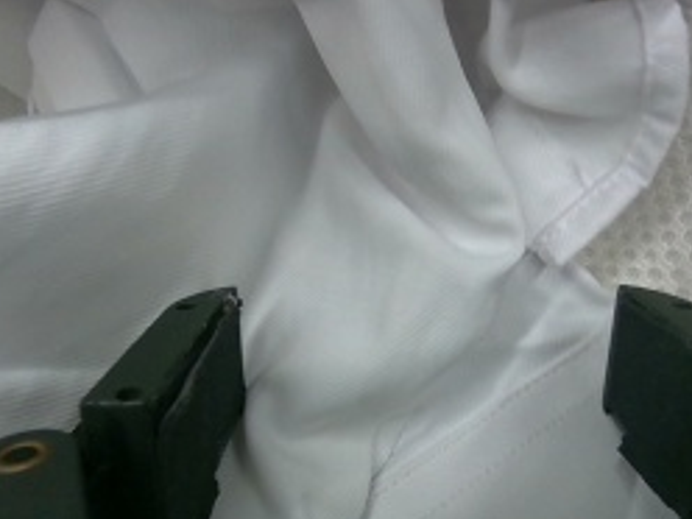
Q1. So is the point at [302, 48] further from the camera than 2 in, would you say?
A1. yes

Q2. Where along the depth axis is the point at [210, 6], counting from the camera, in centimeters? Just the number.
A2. 11.5

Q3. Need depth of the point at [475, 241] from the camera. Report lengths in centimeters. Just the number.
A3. 10.9

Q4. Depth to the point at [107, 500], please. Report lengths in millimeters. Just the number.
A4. 68

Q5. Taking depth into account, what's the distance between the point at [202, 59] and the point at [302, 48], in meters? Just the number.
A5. 0.019

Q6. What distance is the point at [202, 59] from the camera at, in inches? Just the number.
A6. 4.5

